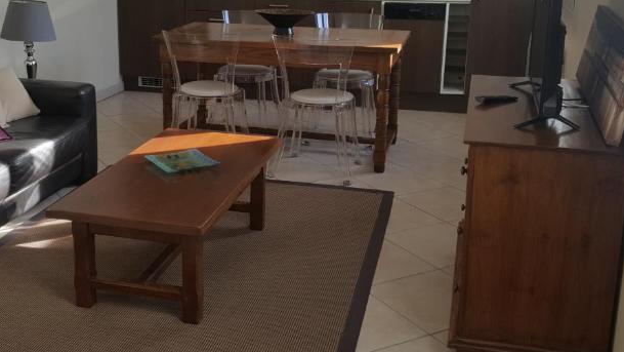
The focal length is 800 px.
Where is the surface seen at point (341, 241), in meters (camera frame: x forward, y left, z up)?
(3.91, -0.14, -0.31)

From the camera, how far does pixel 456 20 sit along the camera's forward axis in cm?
650

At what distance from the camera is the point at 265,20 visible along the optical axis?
5.39 metres

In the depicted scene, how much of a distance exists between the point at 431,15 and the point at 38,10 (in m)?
3.12

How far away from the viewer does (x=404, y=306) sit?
333 centimetres

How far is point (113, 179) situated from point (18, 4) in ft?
6.48

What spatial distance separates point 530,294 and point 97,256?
190 cm

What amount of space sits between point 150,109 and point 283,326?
3720 mm

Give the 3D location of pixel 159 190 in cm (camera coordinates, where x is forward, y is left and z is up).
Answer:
(322, 62, -6)

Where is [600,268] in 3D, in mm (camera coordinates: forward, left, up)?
(2720, -925, -294)

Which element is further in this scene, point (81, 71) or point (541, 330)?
point (81, 71)

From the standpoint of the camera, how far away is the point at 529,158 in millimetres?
2672

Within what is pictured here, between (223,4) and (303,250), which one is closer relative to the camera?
(303,250)

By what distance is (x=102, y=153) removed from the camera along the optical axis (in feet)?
17.0

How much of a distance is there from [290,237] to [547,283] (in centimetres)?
146

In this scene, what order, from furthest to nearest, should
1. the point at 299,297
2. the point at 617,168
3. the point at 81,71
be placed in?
the point at 81,71
the point at 299,297
the point at 617,168

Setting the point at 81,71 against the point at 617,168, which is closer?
the point at 617,168

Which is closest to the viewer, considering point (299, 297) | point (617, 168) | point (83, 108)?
point (617, 168)

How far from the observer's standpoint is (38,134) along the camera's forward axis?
13.3ft

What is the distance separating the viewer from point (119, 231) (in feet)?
9.77

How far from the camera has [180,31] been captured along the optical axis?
206 inches

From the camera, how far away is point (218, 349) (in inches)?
114

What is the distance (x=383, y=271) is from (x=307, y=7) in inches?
140
